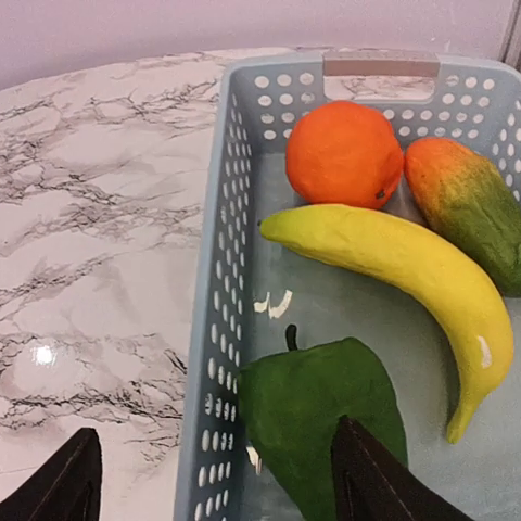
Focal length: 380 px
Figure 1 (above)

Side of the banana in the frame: right.
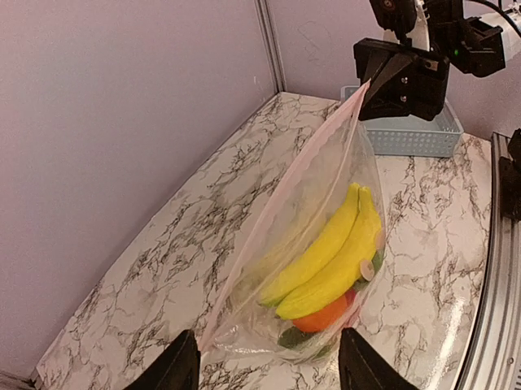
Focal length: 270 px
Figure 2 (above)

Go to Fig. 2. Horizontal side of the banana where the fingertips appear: left
